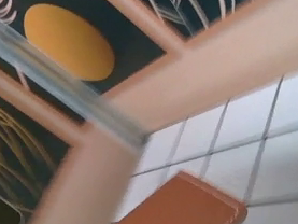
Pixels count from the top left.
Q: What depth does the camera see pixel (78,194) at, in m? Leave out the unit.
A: 0.792
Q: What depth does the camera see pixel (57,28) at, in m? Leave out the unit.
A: 0.731
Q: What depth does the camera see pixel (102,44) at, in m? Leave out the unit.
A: 0.723
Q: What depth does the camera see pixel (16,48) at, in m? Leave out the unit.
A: 0.790
